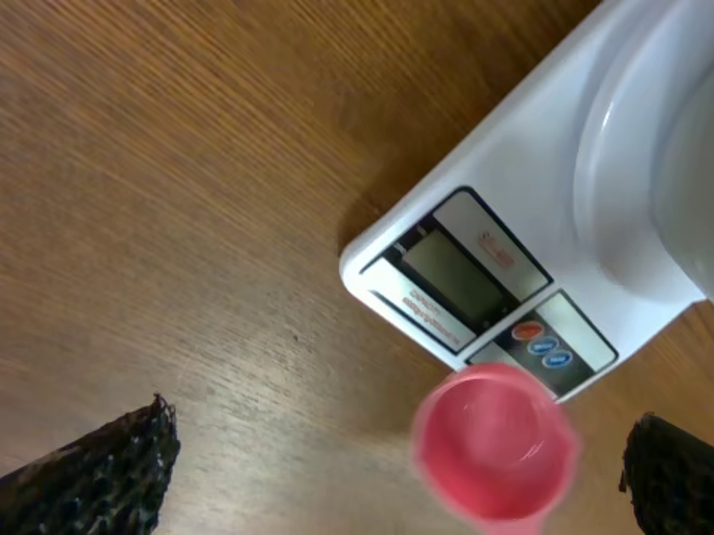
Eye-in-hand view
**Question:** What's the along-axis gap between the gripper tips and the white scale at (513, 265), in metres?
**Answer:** 0.11 m

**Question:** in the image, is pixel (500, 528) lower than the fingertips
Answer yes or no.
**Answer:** Yes

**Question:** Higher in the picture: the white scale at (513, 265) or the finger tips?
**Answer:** The white scale at (513, 265)

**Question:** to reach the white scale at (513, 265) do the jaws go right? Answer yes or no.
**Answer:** Yes

